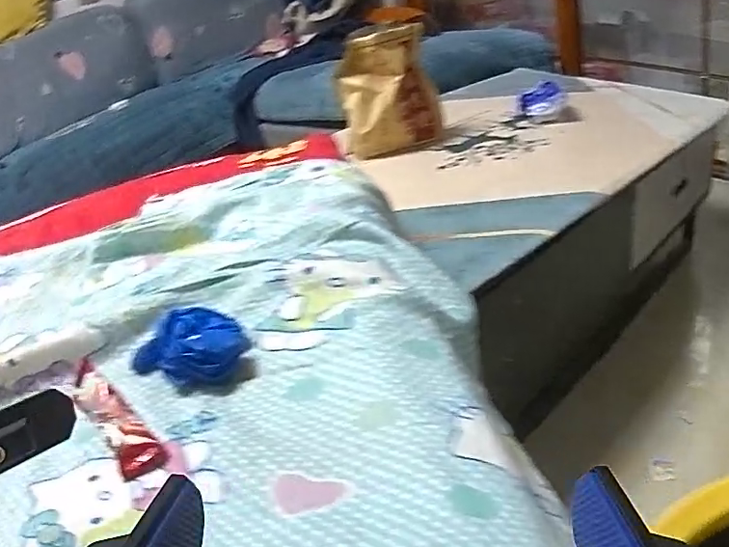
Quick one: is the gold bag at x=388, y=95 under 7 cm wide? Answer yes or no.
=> no
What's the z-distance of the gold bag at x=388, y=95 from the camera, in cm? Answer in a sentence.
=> The distance from the camera to the gold bag at x=388, y=95 is 105.0 cm.
